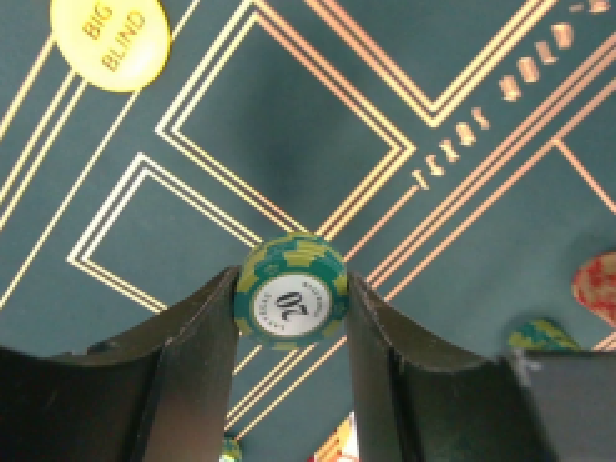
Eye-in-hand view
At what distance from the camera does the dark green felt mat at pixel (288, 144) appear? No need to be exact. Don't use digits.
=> One hundred ninety-three millimetres.
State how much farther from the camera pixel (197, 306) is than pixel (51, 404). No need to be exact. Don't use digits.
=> Fifty-eight millimetres.
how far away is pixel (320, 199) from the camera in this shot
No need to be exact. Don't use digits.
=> Two hundred six millimetres.
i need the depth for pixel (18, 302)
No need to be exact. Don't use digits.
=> Two hundred twenty millimetres.
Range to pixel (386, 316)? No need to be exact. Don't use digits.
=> Ninety-seven millimetres.
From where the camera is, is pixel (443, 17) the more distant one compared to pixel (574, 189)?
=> No.
